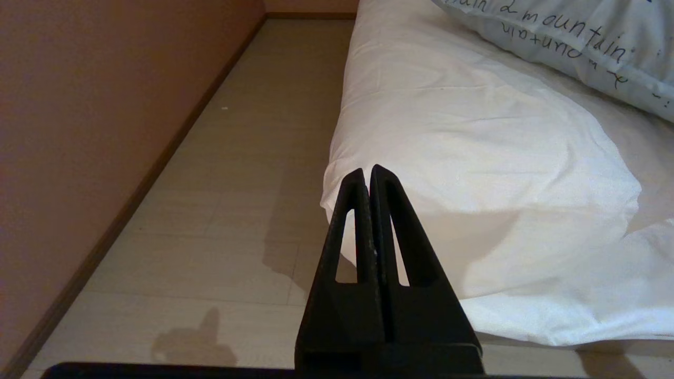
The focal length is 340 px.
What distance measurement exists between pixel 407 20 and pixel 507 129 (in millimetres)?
376

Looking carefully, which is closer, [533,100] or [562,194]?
[562,194]

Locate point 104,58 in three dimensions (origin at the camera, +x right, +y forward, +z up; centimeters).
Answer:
(-65.6, 94.3, 38.4)

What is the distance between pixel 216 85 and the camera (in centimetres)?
158.9

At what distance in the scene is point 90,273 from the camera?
94.5 cm

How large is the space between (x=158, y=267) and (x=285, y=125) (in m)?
0.71

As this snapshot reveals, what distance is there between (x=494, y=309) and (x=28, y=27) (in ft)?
3.55

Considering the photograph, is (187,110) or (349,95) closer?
(349,95)

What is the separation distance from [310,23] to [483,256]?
79.04 inches

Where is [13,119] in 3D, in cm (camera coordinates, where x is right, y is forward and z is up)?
(-69.2, 71.8, 16.1)

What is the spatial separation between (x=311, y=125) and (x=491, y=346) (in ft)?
3.24

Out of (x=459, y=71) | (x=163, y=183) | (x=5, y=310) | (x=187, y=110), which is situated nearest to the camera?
(x=459, y=71)

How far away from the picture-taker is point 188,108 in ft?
4.52

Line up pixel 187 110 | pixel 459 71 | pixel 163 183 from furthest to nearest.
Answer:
1. pixel 187 110
2. pixel 163 183
3. pixel 459 71

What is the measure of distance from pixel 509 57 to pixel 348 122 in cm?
29.2

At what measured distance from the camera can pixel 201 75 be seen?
1.46 meters

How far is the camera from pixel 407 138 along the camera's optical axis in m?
0.43

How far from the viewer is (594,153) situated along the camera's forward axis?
39.7cm

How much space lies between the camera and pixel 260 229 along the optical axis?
1.04m

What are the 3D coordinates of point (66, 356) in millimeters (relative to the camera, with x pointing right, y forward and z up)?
(-659, 815, -390)

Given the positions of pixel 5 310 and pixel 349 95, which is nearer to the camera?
pixel 349 95

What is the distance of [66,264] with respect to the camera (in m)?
0.87

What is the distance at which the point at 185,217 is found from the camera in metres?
1.08
